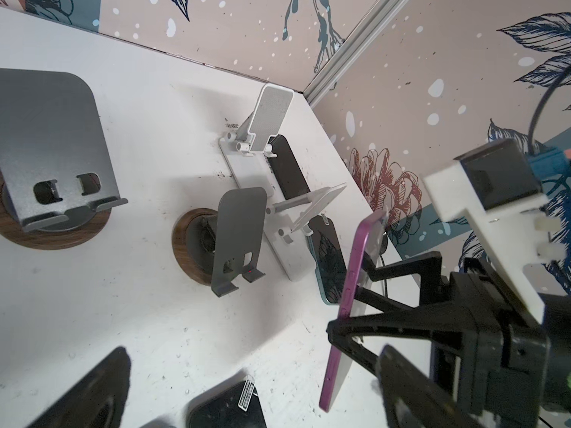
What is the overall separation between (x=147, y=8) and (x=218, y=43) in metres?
0.147

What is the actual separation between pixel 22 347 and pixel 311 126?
0.643 m

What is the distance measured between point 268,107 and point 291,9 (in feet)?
1.067

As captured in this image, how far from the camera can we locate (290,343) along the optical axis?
320 millimetres

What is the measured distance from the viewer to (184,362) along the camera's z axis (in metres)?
0.229

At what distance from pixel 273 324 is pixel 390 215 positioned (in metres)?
0.505

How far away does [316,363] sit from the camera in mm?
332

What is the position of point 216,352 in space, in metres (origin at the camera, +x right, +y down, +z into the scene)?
(-0.071, 0.131, 0.254)

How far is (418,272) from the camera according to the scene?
0.755 feet

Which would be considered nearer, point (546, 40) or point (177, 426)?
point (177, 426)

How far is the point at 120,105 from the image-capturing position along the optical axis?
1.021 ft

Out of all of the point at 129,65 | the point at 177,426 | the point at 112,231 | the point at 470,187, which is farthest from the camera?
the point at 129,65

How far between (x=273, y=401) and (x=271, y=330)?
66mm

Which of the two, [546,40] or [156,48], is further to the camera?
[546,40]

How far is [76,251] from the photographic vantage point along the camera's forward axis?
208 millimetres

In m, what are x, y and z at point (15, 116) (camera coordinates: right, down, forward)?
(-0.180, -0.061, 0.147)

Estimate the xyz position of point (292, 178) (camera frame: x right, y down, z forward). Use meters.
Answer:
(0.010, -0.063, 0.486)

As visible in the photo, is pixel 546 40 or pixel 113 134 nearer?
pixel 113 134

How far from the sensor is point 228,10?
46.8 centimetres

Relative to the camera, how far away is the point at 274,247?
0.372 m

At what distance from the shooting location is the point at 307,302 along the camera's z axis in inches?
14.64

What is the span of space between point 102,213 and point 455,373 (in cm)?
29.2

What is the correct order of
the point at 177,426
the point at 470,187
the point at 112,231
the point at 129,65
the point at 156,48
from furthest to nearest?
the point at 156,48
the point at 129,65
the point at 112,231
the point at 177,426
the point at 470,187
